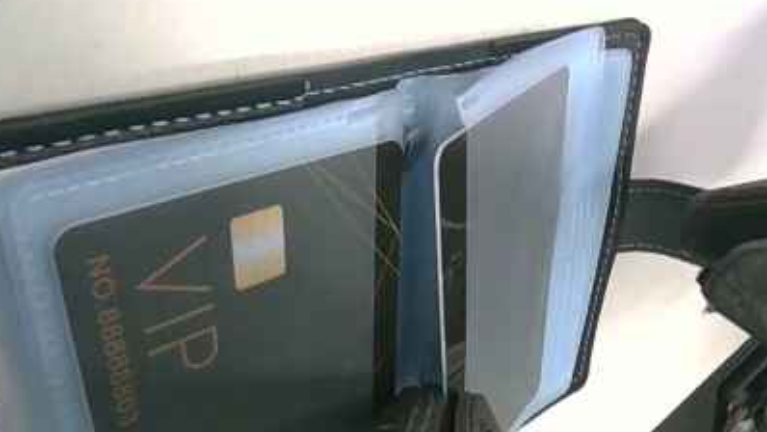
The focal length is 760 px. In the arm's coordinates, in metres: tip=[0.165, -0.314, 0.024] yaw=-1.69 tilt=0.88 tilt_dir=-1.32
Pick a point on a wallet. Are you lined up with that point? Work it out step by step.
Wallet: at (141, 311)
Spot straight below the gripper: (395, 366)
Gap right in the picture: about -0.051 m
Gap up in the picture: about 0.044 m
Picture right, in the arm's axes = (cos(yaw), sin(yaw)) = (cos(-1.69), sin(-1.69)) = (-0.119, -0.993)
Picture up, in the arm's axes = (-sin(yaw), cos(yaw)) = (0.993, -0.119)
Move = gap right * picture right + gap up * picture up = -0.051 * (-0.119, -0.993) + 0.044 * (0.993, -0.119) = (0.050, 0.045) m
Target = tip + move = (0.165, -0.314) + (0.050, 0.045) = (0.215, -0.269) m
Length of the move = sqrt(0.050^2 + 0.045^2) = 0.067 m
Lined up (within 0.02 m)? 0.067 >= 0.02, so no
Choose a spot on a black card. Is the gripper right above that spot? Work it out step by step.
Black card: at (230, 309)
Spot straight below the gripper: (395, 366)
Gap right in the picture: about -0.039 m
Gap up in the picture: about 0.040 m
Picture right, in the arm's axes = (cos(yaw), sin(yaw)) = (cos(-1.69), sin(-1.69)) = (-0.119, -0.993)
Picture up, in the arm's axes = (-sin(yaw), cos(yaw)) = (0.993, -0.119)
Move = gap right * picture right + gap up * picture up = -0.039 * (-0.119, -0.993) + 0.040 * (0.993, -0.119) = (0.044, 0.034) m
Target = tip + move = (0.165, -0.314) + (0.044, 0.034) = (0.209, -0.280) m
Length of the move = sqrt(0.044^2 + 0.034^2) = 0.056 m
Lined up (within 0.02 m)? 0.056 >= 0.02, so no
